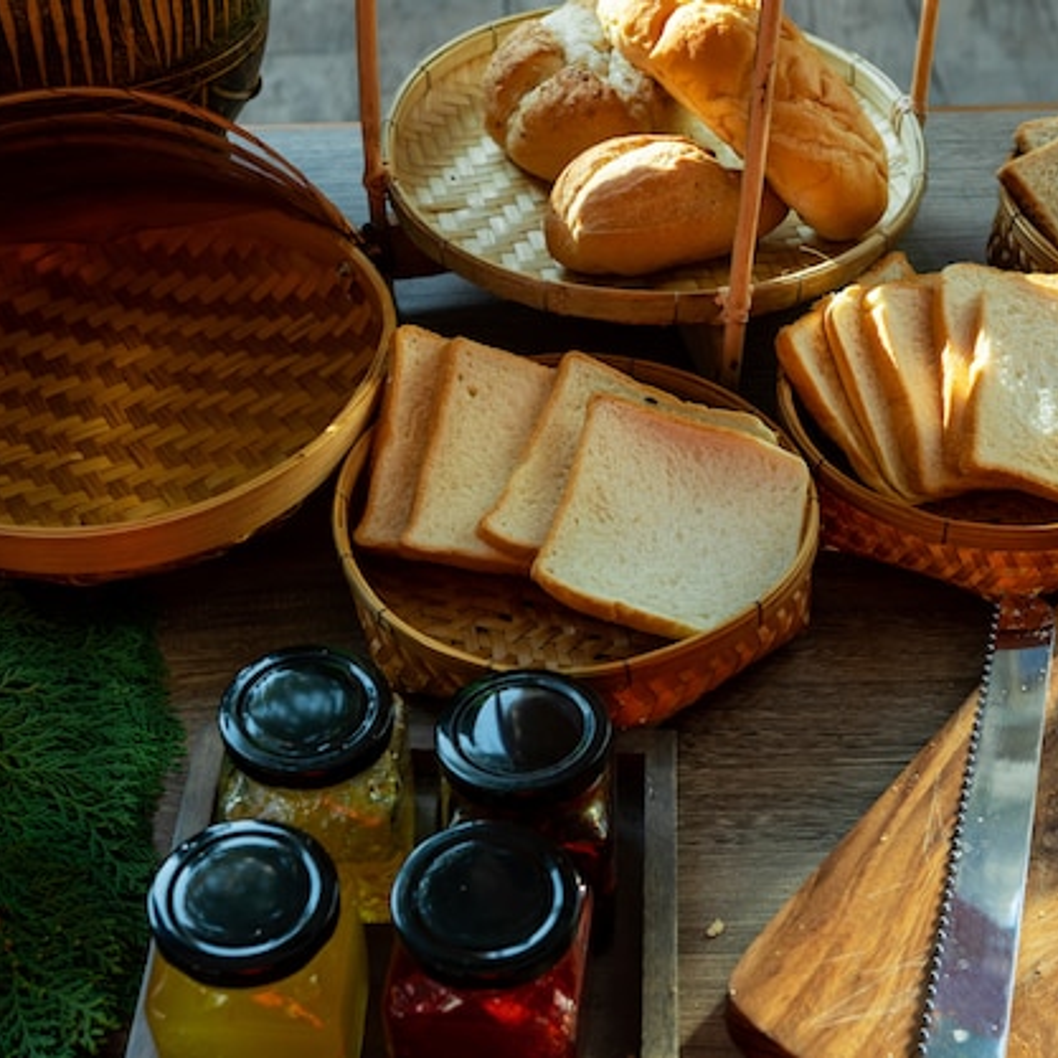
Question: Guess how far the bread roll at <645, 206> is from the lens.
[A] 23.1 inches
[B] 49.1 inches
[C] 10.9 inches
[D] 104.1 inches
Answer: [B] 49.1 inches

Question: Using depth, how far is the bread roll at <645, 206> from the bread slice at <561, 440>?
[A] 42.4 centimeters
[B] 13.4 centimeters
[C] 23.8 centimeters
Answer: [B] 13.4 centimeters

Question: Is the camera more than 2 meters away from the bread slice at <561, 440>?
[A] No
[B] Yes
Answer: [A] No

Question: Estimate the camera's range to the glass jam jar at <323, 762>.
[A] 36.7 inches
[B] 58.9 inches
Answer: [A] 36.7 inches

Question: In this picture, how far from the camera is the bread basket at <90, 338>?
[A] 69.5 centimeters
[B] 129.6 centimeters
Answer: [B] 129.6 centimeters

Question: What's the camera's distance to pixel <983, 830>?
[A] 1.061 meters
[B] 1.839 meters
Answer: [A] 1.061 meters

